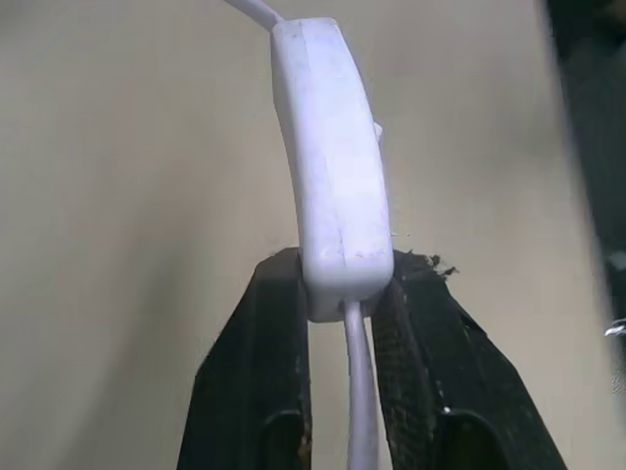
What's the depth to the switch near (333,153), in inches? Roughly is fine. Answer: 3
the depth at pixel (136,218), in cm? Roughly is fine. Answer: 17
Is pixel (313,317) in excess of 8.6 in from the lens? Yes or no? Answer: No
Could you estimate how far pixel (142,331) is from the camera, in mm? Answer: 153
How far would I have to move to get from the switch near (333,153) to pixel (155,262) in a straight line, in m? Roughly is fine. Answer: 0.10
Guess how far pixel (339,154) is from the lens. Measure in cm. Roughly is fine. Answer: 8
